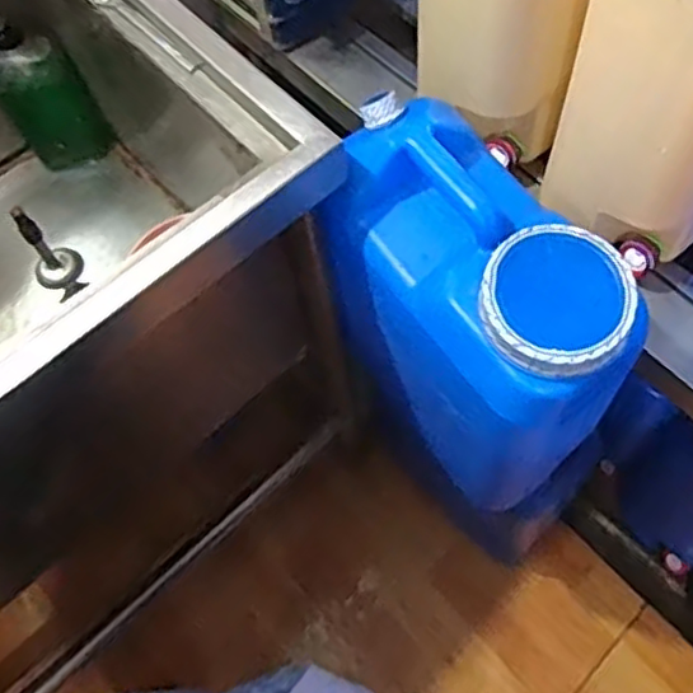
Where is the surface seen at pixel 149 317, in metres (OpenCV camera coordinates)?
(-0.149, -0.027, 0.648)

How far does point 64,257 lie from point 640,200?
707 millimetres

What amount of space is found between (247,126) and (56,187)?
62.2cm

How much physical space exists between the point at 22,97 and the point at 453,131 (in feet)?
2.12

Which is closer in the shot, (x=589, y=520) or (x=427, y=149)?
(x=427, y=149)

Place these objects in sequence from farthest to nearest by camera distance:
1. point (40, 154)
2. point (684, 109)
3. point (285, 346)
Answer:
1. point (40, 154)
2. point (285, 346)
3. point (684, 109)

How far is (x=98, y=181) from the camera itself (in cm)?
123.9

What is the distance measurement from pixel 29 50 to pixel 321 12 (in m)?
0.38

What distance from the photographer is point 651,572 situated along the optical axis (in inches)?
55.72

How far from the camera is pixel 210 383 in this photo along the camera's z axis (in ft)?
3.21

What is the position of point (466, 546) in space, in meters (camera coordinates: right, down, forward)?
(0.218, 0.341, 1.469)

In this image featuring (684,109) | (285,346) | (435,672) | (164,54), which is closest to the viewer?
(684,109)

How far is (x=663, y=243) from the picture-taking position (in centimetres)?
83.5

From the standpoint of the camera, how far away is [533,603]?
139.4 centimetres

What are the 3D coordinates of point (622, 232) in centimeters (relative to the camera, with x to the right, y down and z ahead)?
(30.6, -12.7, 85.1)

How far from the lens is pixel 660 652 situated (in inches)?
53.29

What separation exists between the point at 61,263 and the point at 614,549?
3.371 feet

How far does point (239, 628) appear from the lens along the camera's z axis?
1.41 meters

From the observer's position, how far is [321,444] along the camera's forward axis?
4.199 ft

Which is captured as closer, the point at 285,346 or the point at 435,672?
the point at 285,346

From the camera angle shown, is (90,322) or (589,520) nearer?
(90,322)

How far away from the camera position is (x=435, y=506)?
1503mm

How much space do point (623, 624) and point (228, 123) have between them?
1099mm
